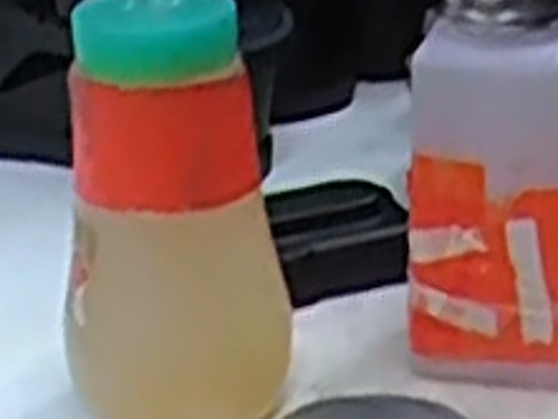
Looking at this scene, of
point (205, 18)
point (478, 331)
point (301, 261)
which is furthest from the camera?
point (301, 261)

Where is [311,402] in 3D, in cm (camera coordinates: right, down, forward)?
(1.0, 5.8, 46.7)

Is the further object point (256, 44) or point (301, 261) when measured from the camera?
point (256, 44)

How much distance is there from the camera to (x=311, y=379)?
481mm

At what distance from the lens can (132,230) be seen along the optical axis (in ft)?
1.374

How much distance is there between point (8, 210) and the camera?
0.599 meters

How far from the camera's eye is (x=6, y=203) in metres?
0.604

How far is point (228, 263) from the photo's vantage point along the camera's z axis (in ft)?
1.406

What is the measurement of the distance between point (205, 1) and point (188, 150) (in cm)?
4.2

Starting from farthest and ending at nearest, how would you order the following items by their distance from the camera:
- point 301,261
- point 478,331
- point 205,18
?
point 301,261 > point 478,331 > point 205,18

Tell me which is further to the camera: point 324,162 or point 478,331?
point 324,162

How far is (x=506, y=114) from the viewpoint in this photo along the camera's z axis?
1.403 feet

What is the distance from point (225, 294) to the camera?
0.432 m

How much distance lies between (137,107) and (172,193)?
25mm

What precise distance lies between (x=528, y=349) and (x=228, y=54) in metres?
0.128

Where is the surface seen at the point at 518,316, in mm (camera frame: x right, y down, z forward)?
(71, 32, 453)

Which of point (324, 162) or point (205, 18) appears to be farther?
point (324, 162)

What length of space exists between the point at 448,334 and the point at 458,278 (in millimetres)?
21

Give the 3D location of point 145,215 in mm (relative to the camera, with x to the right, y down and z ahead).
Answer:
(-36, 2, 415)

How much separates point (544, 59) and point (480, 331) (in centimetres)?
8.6

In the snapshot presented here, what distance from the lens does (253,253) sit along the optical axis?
435mm

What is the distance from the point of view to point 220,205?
0.420 meters
